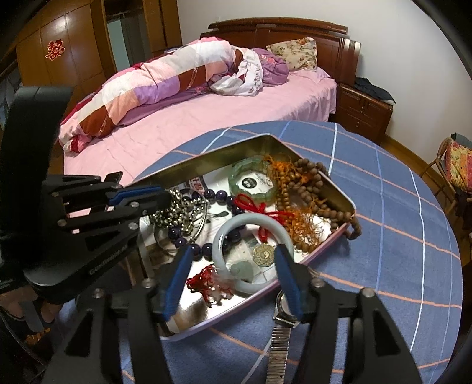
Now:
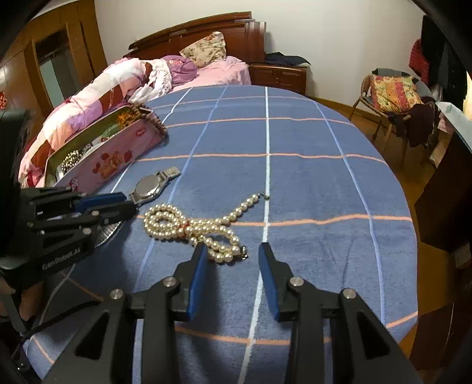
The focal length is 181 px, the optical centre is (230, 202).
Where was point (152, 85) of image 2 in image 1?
[242, 77]
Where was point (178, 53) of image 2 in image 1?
[265, 47]
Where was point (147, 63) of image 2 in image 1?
[237, 51]
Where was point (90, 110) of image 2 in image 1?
[165, 84]
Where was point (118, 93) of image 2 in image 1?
[200, 75]
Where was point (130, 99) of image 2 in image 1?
[213, 86]
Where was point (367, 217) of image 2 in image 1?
out of view
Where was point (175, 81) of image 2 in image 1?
[265, 80]
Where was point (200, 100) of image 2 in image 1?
[360, 166]
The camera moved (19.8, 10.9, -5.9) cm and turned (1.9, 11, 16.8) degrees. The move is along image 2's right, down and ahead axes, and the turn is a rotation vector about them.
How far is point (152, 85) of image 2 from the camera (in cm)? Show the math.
Same point in image 1: (242, 77)
Lens distortion: too large to triangulate
Depth ≈ 86.6 cm
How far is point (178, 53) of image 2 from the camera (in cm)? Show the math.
Same point in image 1: (265, 47)
Lens distortion: too large to triangulate
Depth ≈ 146.1 cm
